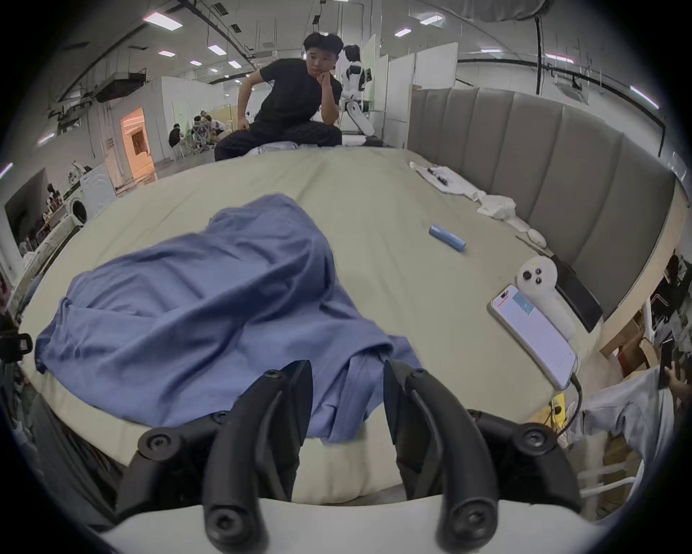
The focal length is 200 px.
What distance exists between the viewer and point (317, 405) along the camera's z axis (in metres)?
0.130

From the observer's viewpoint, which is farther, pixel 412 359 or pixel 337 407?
pixel 412 359

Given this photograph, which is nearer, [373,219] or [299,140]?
[373,219]

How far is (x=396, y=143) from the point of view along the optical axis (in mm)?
3071

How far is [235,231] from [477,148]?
2.278 ft

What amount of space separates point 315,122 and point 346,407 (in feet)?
4.771

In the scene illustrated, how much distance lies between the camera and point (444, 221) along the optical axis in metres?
0.356

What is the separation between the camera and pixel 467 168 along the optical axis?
1.792 feet

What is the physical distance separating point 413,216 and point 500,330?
250 millimetres

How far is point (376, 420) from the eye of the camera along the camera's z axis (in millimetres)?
131

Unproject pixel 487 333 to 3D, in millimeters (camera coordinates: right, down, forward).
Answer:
(156, 61, 186)

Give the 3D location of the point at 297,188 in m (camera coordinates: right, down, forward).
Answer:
(-0.113, -0.207, 0.440)

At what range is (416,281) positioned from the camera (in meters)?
0.240

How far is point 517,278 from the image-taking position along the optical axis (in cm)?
24.1

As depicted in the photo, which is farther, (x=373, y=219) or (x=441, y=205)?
(x=441, y=205)

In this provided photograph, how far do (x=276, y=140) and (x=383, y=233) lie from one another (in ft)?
4.205

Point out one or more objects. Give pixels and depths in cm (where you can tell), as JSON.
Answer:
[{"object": "phone", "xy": [531, 330]}, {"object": "small blue tube", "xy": [448, 237], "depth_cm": 30.1}, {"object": "grey padded headboard", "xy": [542, 179]}, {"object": "shirt", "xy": [208, 291]}, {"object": "white controller", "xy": [540, 280]}]

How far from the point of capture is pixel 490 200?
38.8 cm
